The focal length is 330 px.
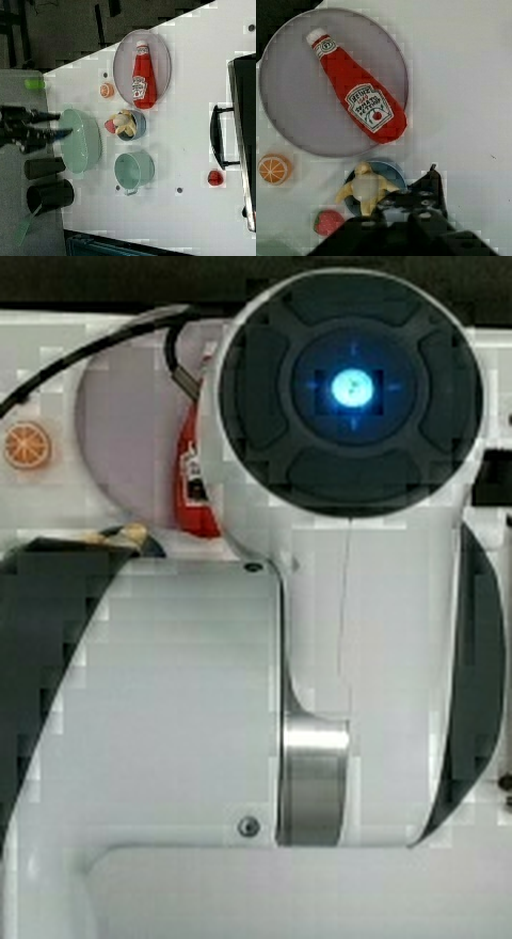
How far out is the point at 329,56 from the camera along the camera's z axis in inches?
19.62

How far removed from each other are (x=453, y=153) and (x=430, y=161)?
0.041m

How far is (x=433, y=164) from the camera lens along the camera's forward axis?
1.774 ft

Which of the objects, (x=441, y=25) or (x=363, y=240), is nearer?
(x=363, y=240)

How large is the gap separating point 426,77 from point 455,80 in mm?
50

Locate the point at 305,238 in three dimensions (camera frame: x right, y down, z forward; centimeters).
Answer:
(-13.1, 18.6, 57.7)

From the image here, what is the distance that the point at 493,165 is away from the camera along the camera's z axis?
0.531 metres

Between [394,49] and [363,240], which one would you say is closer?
[363,240]

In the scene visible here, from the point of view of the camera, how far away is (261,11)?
1.225 metres

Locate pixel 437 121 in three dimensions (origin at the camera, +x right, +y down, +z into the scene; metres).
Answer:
(0.089, -0.012, 0.541)

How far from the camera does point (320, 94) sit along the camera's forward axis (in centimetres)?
55.2

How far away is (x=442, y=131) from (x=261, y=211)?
329 millimetres

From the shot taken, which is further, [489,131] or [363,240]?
[489,131]

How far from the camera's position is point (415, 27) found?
535 millimetres

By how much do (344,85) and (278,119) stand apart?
141mm

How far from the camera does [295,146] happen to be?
1.821 feet

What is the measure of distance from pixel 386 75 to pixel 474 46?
15.3 centimetres

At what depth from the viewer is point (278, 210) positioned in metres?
0.576

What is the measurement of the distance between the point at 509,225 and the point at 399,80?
30.1 cm

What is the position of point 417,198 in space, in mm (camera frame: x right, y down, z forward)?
(13, 27, 127)

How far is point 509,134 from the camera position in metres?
0.528
